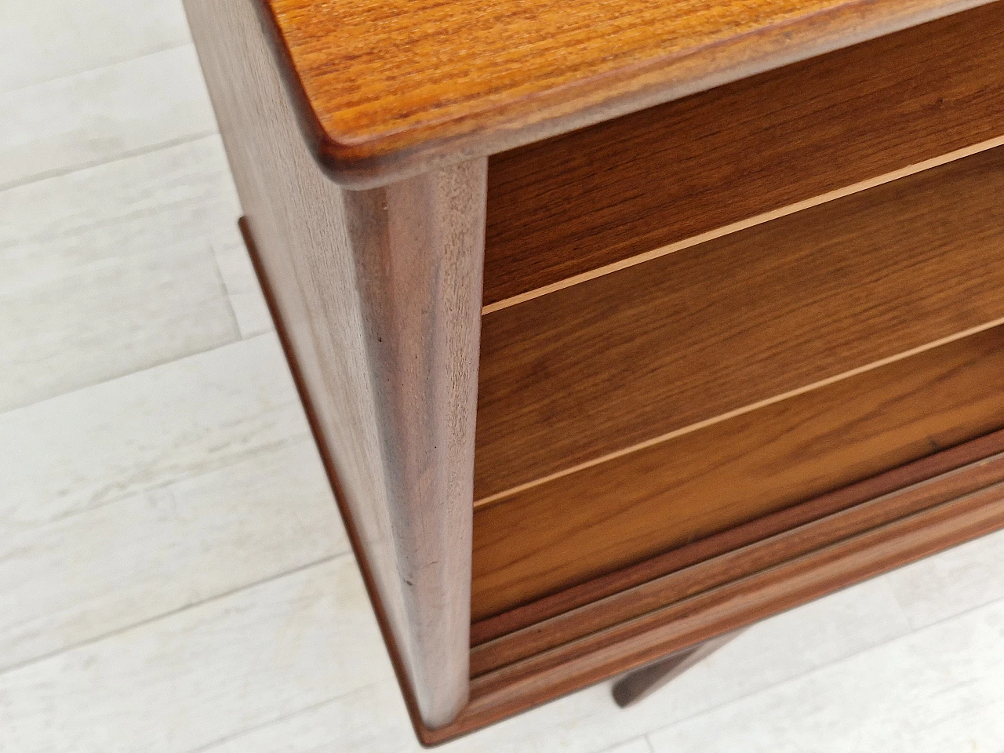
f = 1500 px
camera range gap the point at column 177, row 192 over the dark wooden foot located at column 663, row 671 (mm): 230
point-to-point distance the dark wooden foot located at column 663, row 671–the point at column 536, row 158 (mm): 473
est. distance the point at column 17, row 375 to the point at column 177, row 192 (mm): 200
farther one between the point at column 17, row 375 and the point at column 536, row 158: point at column 17, row 375
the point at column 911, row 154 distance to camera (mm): 670
